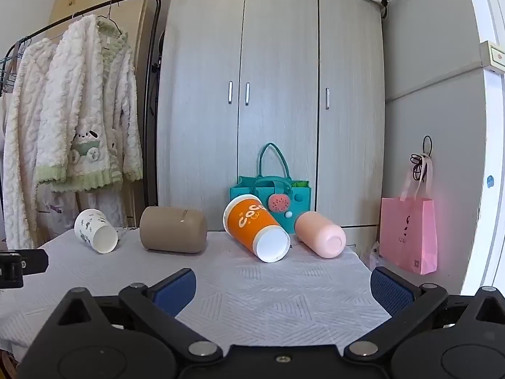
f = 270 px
(1) To slide the pink cup at pixel (324, 236) away from the orange cup at pixel (247, 220), which way should I push it, left or right, from the camera's view?
Solution: right
(2) If the brown cup at pixel (174, 230)'s image x-coordinate (increasing rightward) were mistakenly reported using the white cup at pixel (93, 228)'s, would the value be too small or too large?
Solution: too small
(3) Horizontally speaking, is the pink cup at pixel (324, 236) between the brown cup at pixel (174, 230) and the left edge of the image?
Solution: no
(4) Where, right or left, would the white cup at pixel (93, 228) be in a left-right mirrored copy of the picture?
Solution: right
